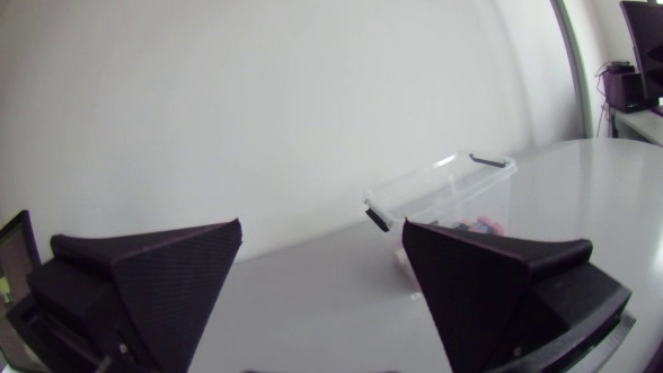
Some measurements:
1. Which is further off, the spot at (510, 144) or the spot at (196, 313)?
the spot at (510, 144)
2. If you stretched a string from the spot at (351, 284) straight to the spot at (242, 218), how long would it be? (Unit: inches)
15.8 inches
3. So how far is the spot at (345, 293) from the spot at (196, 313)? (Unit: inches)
19.1 inches
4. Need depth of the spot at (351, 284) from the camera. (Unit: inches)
20.9 inches
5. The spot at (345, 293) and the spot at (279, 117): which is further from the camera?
the spot at (279, 117)
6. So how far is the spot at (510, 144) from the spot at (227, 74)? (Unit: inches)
41.5 inches
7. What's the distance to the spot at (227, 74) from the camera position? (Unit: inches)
25.1 inches
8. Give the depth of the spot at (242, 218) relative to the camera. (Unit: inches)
29.6 inches
